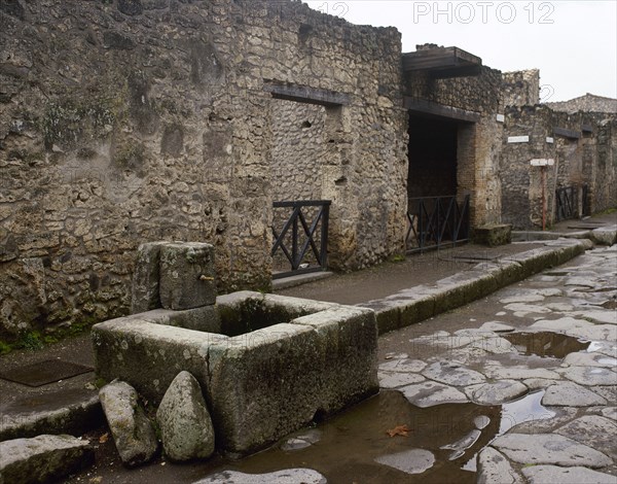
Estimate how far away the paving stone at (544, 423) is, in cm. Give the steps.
Edge pixels: (507, 433), (572, 407)
Physical size: about 39.1 cm
Size in the image = sqrt((572 - 507)^2 + (433 - 407)^2) = 70 px
Focal length: about 650 px
Distance = focal length * physical size / size in the image = 650 * 39.1 / 70 = 363.1 cm
